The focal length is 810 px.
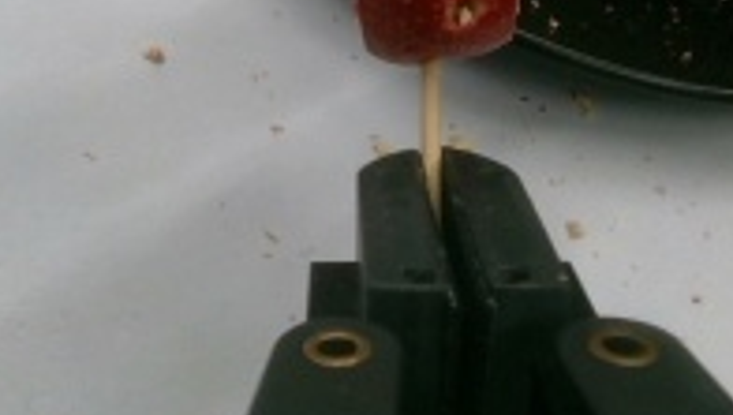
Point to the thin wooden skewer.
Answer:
[428, 114]

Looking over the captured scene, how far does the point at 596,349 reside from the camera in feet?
0.236

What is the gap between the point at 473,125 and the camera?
0.179 metres

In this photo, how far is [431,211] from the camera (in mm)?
93

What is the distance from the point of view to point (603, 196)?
0.175 m

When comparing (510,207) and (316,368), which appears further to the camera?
(510,207)

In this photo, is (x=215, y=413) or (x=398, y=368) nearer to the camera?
(x=398, y=368)

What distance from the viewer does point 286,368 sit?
7.0cm

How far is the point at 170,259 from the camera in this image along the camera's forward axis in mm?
148

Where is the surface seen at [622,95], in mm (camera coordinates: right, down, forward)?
(60, -27, 193)

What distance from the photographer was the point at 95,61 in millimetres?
170

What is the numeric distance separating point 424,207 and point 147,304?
6.9cm

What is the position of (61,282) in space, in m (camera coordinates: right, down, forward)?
(-0.054, 0.013, 0.142)

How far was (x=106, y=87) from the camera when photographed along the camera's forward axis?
16.7 centimetres

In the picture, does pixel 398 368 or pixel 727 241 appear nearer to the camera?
pixel 398 368

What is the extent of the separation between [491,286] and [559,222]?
0.313ft

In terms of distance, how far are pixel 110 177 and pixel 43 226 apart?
0.052 feet

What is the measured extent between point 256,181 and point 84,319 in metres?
0.042
